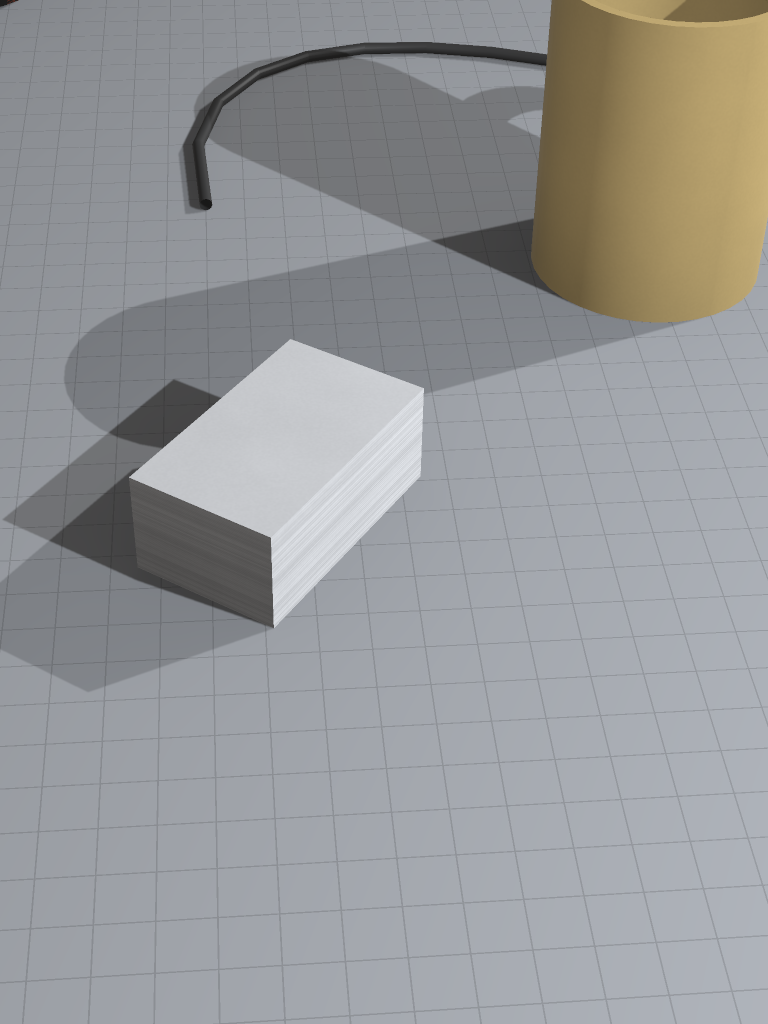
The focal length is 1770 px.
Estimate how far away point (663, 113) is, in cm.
46.3
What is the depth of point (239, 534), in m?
0.393
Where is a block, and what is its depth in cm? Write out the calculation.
Location: (277, 480)
Opposite edges: (173, 582), (376, 371)
Size in the image = sqrt((376 - 173)^2 + (582 - 371)^2) = 293 px
True size ≈ 7.3 cm
Depth = focal length * true size / size in the image = 1770 * 7.3 / 293 = 44.1 cm
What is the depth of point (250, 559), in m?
0.396
